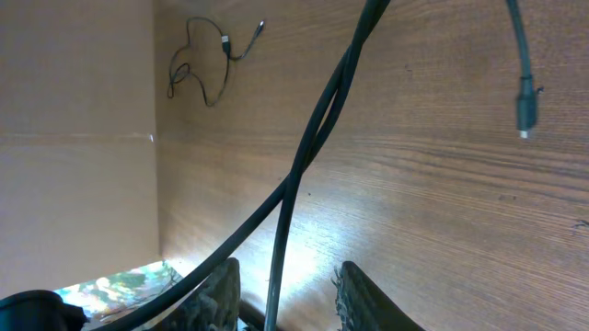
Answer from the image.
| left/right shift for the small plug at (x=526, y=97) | 0.196 meters to the right. |
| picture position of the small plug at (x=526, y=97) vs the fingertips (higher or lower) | Higher. |
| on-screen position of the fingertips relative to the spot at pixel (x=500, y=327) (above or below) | Above. |
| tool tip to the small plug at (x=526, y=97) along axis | 0.179 meters. |
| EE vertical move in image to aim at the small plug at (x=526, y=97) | Up. |
